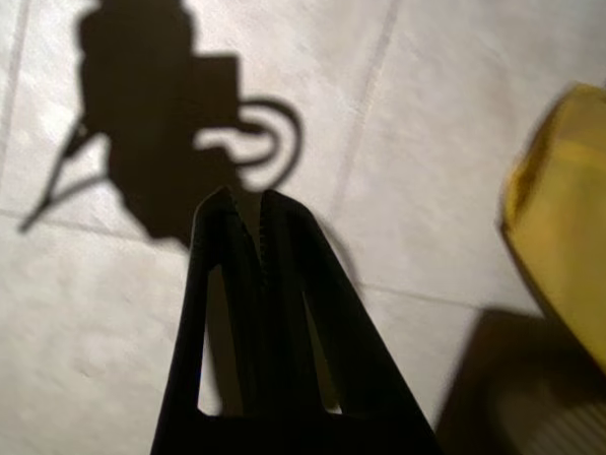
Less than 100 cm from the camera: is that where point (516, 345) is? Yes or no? Yes.
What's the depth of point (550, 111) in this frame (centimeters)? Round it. It's about 64 cm away.
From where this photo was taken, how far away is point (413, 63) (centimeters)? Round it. Close to 60 cm.
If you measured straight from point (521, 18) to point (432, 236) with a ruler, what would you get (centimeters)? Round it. About 21 cm, straight-line.
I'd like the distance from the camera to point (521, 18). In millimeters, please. Its depth is about 613 mm.
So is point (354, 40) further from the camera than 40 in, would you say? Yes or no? No.
